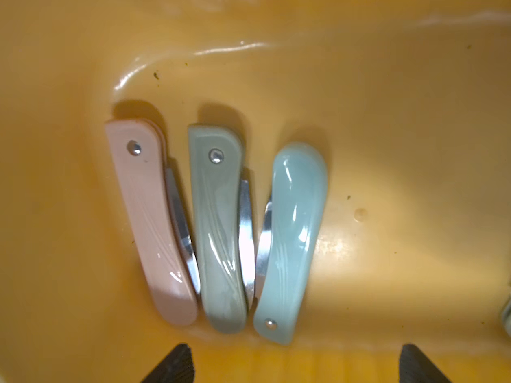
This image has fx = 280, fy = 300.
### Is the breadth of the pale blue folding fruit knife located at x=298, y=198 smaller than 1 cm?
no

### How long do you think the pale blue folding fruit knife located at x=298, y=198 is? Roughly is fine.
10 cm

### Give me the range from the camera to the pale blue folding fruit knife located at x=298, y=198. Roughly is fine.
11 cm

